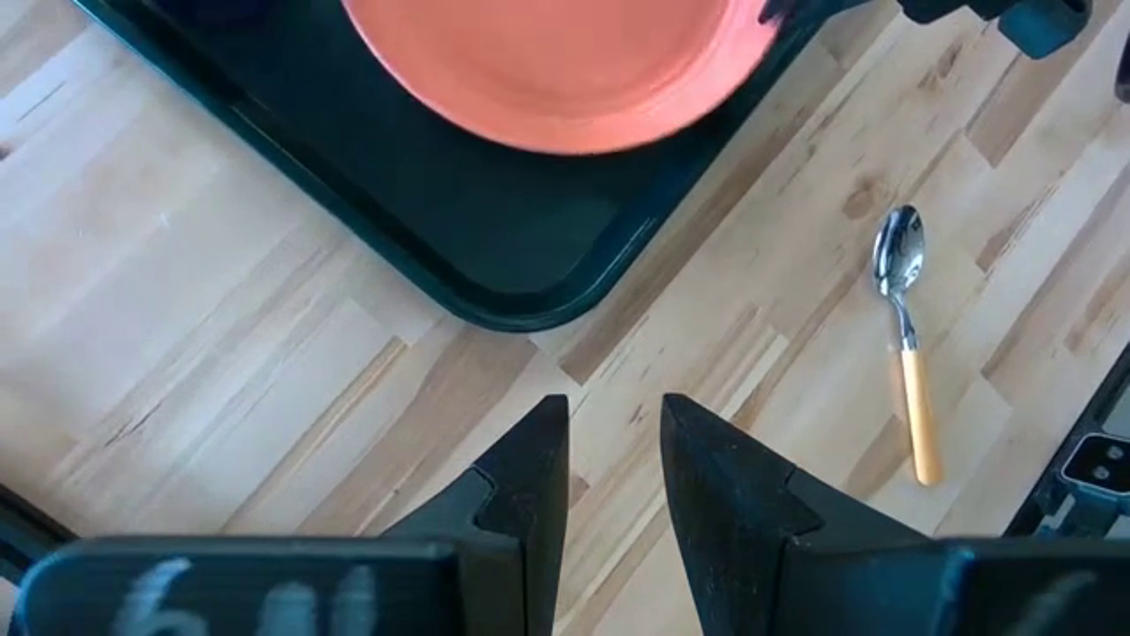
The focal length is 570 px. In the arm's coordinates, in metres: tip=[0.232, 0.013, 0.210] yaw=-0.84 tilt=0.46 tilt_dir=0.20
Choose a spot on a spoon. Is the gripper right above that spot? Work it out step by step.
Spoon: pixel (901, 241)
Going straight down, the gripper lands at: (493, 376)
Gap right in the picture ≈ 0.267 m
Gap up in the picture ≈ 0.085 m
Picture right, in the arm's axes = (cos(yaw), sin(yaw)) = (cos(-0.84), sin(-0.84)) = (0.667, -0.745)
Picture up, in the arm's axes = (-sin(yaw), cos(yaw)) = (0.745, 0.667)
Move = gap right · picture right + gap up · picture up = 0.267 · (0.667, -0.745) + 0.085 · (0.745, 0.667) = (0.241, -0.142) m
Target = tip + move = (0.232, 0.013) + (0.241, -0.142) = (0.473, -0.129) m
Distance to move = √(0.241² + (-0.142)²) = 0.280 m
Lined up (within 0.02 m)? 0.280 ≥ 0.02, so no
